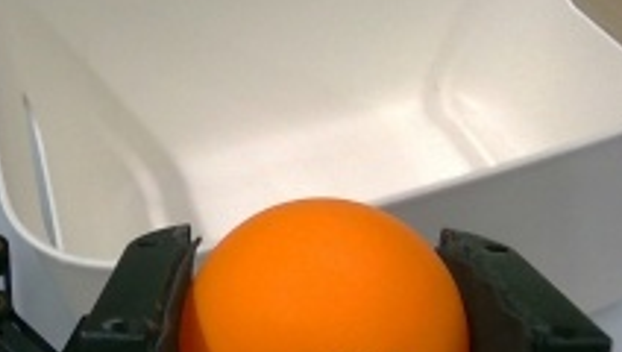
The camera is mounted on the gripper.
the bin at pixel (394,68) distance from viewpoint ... 0.374 metres
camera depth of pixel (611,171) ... 0.190 metres
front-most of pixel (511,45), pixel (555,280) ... Pixel (555,280)
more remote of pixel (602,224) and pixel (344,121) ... Pixel (344,121)
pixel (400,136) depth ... 0.379 metres
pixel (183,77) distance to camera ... 0.324 metres
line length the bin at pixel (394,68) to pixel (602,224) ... 0.179 metres
